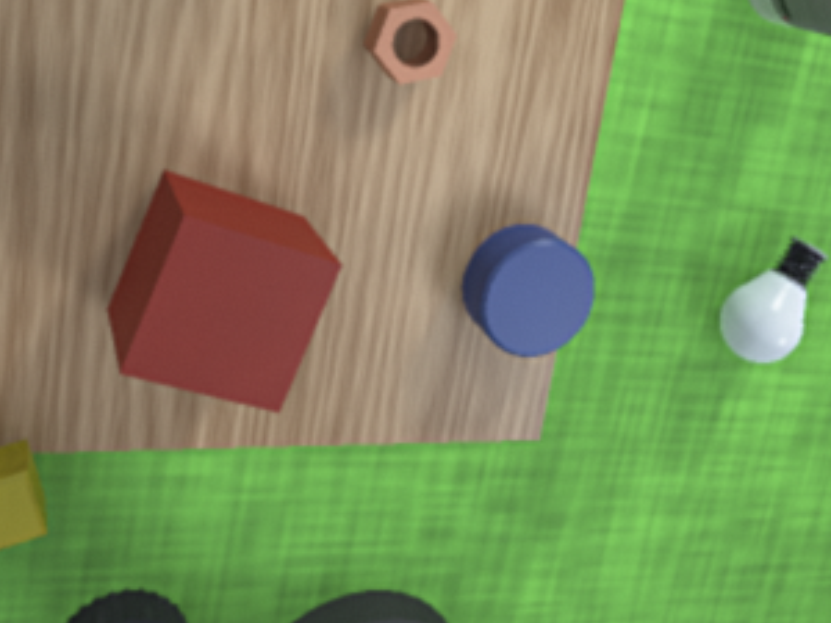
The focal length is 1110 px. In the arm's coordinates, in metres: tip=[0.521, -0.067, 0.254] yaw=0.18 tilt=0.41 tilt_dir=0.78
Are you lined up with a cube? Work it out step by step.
Cube: at (220, 294)
Going straight down, the gripper lands at: (86, 16)
Gap right in the picture ≈ 0.032 m
Gap up in the picture ≈ -0.076 m
Picture right, in the arm's axes = (cos(yaw), sin(yaw)) = (cos(0.18), sin(0.18)) = (0.984, 0.179)
Picture up, in the arm's axes = (-sin(yaw), cos(yaw)) = (-0.179, 0.984)
Move = gap right × picture right + gap up × picture up = 0.032 × (0.984, 0.179) + (-0.076) × (-0.179, 0.984) = (0.045, -0.069) m
Target = tip + move = (0.521, -0.067) + (0.045, -0.069) = (0.566, -0.136) m
Distance to move = √(0.045² + (-0.069)²) = 0.082 m
Lined up (within 0.02 m)? 0.082 ≥ 0.02, so no
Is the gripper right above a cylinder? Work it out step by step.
Cylinder: at (527, 289)
Going straight down, the gripper lands at: (86, 16)
Gap right in the picture ≈ 0.146 m
Gap up in the picture ≈ -0.098 m
Picture right, in the arm's axes = (cos(yaw), sin(yaw)) = (cos(0.18), sin(0.18)) = (0.984, 0.179)
Picture up, in the arm's axes = (-sin(yaw), cos(yaw)) = (-0.179, 0.984)
Move = gap right × picture right + gap up × picture up = 0.146 × (0.984, 0.179) + (-0.098) × (-0.179, 0.984) = (0.161, -0.070) m
Target = tip + move = (0.521, -0.067) + (0.161, -0.070) = (0.682, -0.137) m
Distance to move = √(0.161² + (-0.070)²) = 0.176 m
Lined up (within 0.02 m)? 0.176 ≥ 0.02, so no
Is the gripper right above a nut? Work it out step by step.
Nut: at (427, 56)
Going straight down, the gripper lands at: (86, 16)
Gap right in the picture ≈ 0.110 m
Gap up in the picture ≈ -0.014 m
Picture right, in the arm's axes = (cos(yaw), sin(yaw)) = (cos(0.18), sin(0.18)) = (0.984, 0.179)
Picture up, in the arm's axes = (-sin(yaw), cos(yaw)) = (-0.179, 0.984)
Move = gap right × picture right + gap up × picture up = 0.110 × (0.984, 0.179) + (-0.014) × (-0.179, 0.984) = (0.111, 0.006) m
Target = tip + move = (0.521, -0.067) + (0.111, 0.006) = (0.632, -0.061) m
Distance to move = √(0.111² + 0.006²) = 0.111 m
Lined up (within 0.02 m)? 0.111 ≥ 0.02, so no
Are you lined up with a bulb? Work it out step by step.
Bulb: at (771, 305)
Going straight down, the gripper lands at: (86, 16)
Gap right in the picture ≈ 0.251 m
Gap up in the picture ≈ -0.116 m
Picture right, in the arm's axes = (cos(yaw), sin(yaw)) = (cos(0.18), sin(0.18)) = (0.984, 0.179)
Picture up, in the arm's axes = (-sin(yaw), cos(yaw)) = (-0.179, 0.984)
Move = gap right × picture right + gap up × picture up = 0.251 × (0.984, 0.179) + (-0.116) × (-0.179, 0.984) = (0.268, -0.069) m
Target = tip + move = (0.521, -0.067) + (0.268, -0.069) = (0.789, -0.136) m
Distance to move = √(0.268² + (-0.069)²) = 0.277 m
Lined up (within 0.02 m)? 0.277 ≥ 0.02, so no
